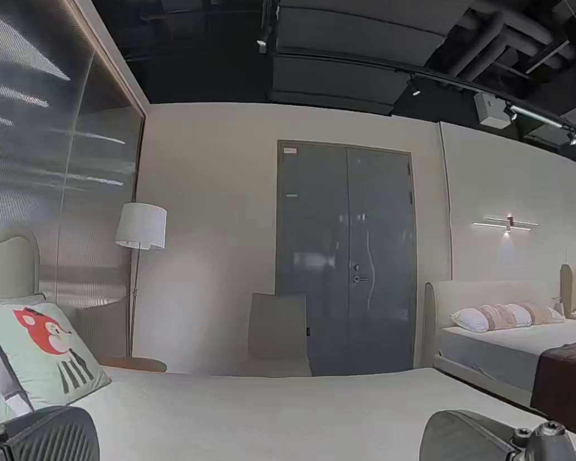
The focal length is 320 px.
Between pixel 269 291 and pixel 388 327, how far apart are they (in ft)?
4.101

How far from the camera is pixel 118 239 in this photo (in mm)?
2047

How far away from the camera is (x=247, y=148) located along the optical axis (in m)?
3.073

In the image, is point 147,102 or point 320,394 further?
point 147,102

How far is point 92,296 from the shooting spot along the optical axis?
6.459ft

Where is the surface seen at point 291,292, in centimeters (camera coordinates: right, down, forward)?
(3.4, 57.0, 289.2)

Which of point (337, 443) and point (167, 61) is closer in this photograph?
point (337, 443)

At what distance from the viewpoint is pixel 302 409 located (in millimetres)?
918

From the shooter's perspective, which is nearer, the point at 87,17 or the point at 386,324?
the point at 87,17

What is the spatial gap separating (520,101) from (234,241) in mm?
3299

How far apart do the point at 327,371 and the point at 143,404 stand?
2.283 metres

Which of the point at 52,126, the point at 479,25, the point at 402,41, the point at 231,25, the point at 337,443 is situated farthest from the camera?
the point at 231,25

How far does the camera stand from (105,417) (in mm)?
708

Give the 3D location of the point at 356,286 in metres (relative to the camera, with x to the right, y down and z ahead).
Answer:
(0.666, 0.534, 2.985)

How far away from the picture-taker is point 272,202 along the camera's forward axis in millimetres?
3012

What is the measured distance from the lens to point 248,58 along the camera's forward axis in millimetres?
3260

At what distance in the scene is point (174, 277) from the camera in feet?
8.974

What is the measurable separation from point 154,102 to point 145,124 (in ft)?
0.950

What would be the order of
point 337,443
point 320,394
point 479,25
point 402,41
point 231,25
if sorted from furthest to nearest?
point 231,25 → point 479,25 → point 402,41 → point 320,394 → point 337,443

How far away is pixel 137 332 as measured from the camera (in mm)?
2567

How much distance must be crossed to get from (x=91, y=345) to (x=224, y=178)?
6.202ft

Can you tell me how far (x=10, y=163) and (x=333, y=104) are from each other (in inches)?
114.88

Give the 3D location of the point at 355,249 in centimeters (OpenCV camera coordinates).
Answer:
(65.2, 17.7, 304.2)
